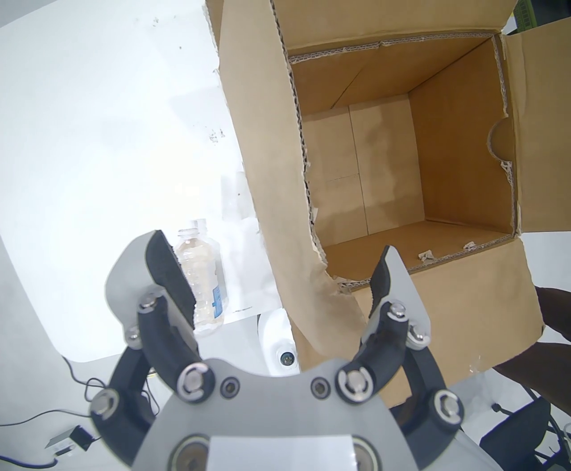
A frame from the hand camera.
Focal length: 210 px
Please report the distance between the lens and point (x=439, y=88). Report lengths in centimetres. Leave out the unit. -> 29.3
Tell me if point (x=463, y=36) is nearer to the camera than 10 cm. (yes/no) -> no
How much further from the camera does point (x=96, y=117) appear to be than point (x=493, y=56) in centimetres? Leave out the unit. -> 10.3
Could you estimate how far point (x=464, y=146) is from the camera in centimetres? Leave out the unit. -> 27.9
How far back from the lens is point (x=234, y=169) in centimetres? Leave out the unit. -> 34.9
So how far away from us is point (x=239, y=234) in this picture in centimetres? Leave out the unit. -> 36.8
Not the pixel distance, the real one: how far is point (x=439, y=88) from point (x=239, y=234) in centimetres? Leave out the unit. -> 37.9
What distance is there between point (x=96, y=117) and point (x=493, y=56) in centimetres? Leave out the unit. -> 54.2
